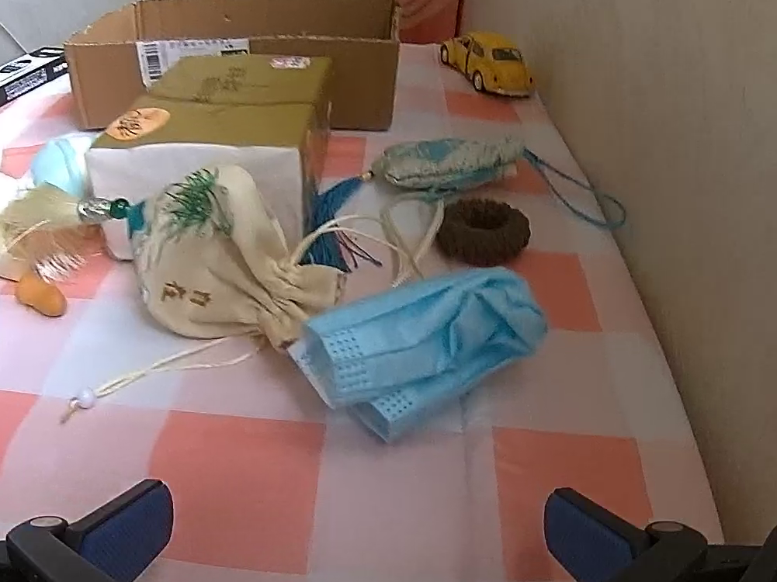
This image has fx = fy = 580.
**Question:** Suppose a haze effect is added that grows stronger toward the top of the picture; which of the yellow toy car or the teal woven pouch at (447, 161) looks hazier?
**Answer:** The yellow toy car.

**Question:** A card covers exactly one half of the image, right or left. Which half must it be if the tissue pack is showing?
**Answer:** Right.

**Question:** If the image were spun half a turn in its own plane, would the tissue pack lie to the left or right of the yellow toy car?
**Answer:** Right.

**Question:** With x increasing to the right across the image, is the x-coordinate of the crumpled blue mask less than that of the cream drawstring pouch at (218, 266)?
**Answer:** No.

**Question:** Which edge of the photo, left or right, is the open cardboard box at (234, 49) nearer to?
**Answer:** Left.

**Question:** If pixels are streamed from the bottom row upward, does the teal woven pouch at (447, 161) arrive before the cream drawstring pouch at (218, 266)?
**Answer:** No.

